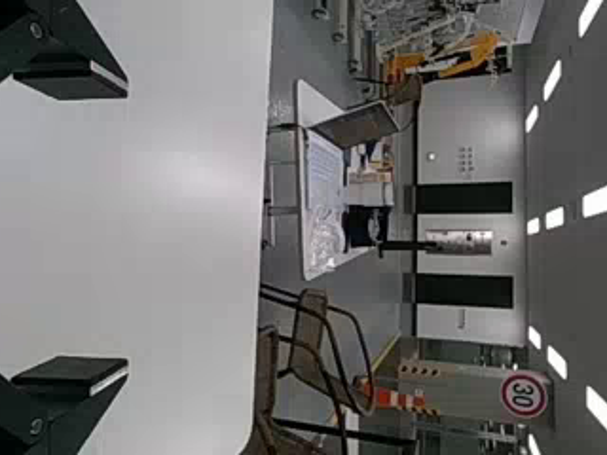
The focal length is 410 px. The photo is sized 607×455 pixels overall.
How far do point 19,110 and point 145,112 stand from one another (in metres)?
0.14

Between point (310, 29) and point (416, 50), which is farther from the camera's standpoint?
point (416, 50)

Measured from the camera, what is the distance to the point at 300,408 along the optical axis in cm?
341.4

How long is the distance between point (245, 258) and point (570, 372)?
6.74 meters

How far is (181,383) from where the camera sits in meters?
0.52

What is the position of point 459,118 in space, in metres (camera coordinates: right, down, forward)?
(3.665, -2.557, 9.486)

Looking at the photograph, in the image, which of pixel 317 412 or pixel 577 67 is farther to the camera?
pixel 577 67

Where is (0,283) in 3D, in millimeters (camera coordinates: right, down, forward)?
(-231, 43, 321)

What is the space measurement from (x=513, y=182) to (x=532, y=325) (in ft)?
10.33

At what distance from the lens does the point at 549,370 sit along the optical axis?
7.00 meters

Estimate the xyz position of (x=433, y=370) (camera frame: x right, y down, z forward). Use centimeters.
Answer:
(237.5, 262.0, 743.7)

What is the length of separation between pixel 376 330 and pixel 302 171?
538.0cm

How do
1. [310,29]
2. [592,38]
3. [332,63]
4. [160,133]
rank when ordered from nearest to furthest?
[160,133] → [310,29] → [332,63] → [592,38]

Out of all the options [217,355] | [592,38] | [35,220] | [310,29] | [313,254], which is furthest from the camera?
[592,38]

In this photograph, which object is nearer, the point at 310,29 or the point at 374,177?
the point at 374,177

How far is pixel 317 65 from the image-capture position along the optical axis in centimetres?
350.4

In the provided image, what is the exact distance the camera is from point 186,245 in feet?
1.74

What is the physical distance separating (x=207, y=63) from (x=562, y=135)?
7.22m

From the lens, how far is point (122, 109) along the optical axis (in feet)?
1.43

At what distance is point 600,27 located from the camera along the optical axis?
464.9cm

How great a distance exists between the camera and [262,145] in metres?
0.71

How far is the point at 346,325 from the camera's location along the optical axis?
4676 mm

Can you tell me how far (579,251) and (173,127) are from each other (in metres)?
6.22
